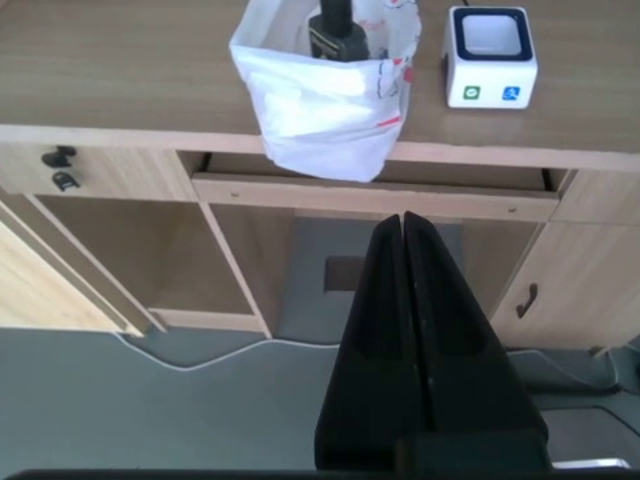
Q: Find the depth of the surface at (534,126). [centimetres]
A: 48.9 centimetres
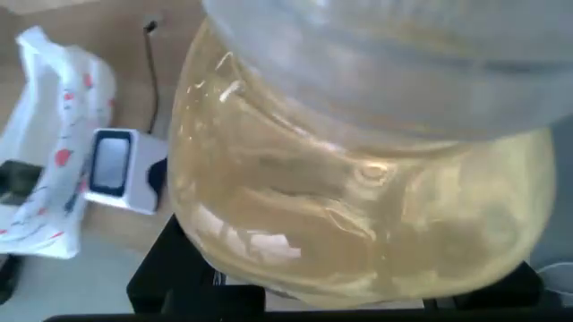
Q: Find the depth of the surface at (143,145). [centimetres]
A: 39.9 centimetres
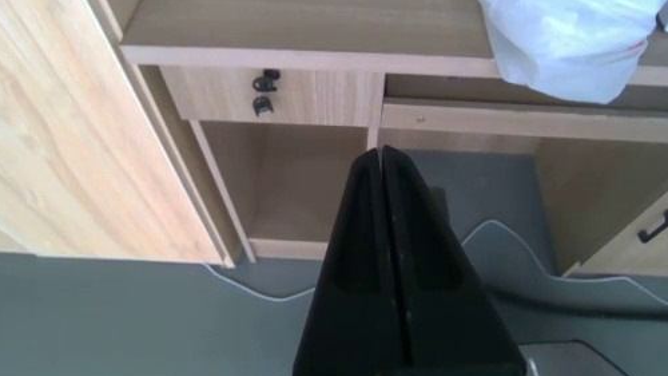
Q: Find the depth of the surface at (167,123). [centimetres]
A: 65.0 centimetres
